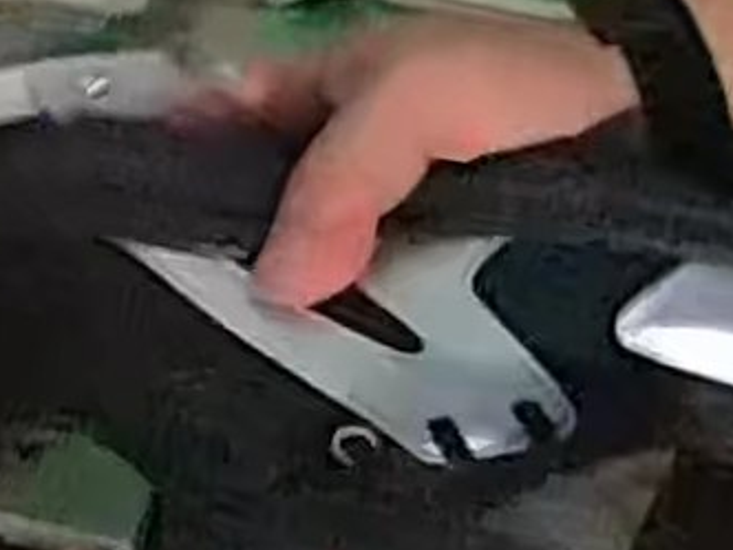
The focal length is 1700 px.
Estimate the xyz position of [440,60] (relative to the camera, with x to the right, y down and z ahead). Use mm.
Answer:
(18, -54, 431)

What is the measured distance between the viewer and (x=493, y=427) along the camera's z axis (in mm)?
404

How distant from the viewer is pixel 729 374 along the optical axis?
406 mm

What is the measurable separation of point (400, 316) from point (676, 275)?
64 millimetres

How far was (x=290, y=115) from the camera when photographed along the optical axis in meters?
0.457

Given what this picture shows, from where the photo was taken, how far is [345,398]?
40.7 centimetres

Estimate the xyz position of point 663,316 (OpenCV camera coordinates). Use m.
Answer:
(0.067, 0.009, 0.404)

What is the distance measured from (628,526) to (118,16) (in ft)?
3.883

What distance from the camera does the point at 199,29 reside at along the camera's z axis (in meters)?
1.602

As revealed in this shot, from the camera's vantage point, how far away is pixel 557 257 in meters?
0.411

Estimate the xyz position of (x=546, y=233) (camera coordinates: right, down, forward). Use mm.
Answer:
(42, -10, 413)

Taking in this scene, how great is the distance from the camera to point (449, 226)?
417 mm

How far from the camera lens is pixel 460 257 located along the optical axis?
41.3 centimetres

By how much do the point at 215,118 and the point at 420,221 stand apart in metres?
0.072

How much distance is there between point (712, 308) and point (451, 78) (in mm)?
84

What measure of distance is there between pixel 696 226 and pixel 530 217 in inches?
1.49

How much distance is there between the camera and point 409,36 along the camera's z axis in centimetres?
45.4

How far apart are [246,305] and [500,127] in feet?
0.255
